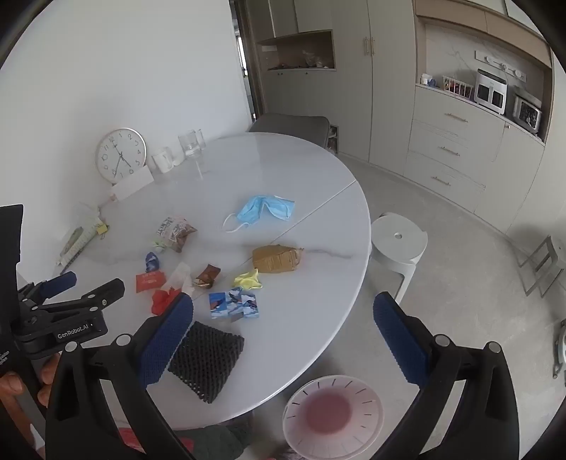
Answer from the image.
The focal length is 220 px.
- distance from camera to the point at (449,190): 147 cm
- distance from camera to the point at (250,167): 75 cm
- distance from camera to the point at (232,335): 34 cm
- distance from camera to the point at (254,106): 268 cm
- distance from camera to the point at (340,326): 34 cm
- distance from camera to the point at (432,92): 110 cm
